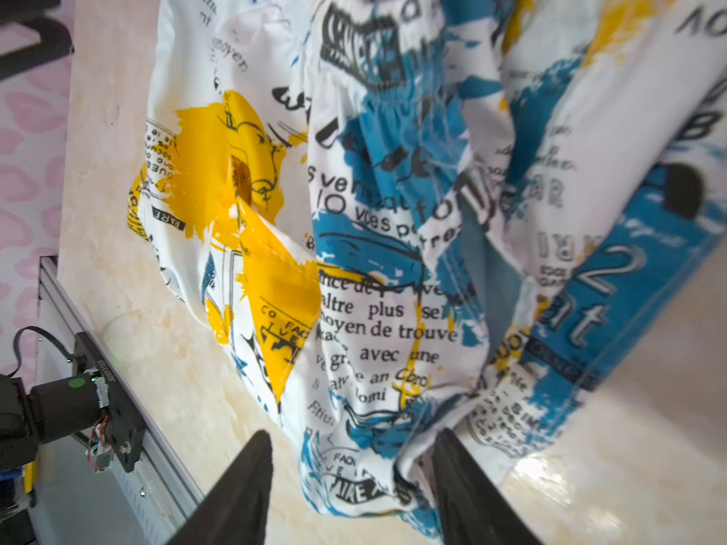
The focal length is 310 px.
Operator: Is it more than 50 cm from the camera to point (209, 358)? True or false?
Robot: False.
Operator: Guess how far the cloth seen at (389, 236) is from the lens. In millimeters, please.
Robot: 115 mm.
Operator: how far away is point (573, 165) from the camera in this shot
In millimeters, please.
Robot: 102 mm.
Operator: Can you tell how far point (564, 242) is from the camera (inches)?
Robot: 4.2 in.
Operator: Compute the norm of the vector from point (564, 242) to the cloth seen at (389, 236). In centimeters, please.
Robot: 5.9 cm.
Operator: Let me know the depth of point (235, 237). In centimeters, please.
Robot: 15.2 cm.
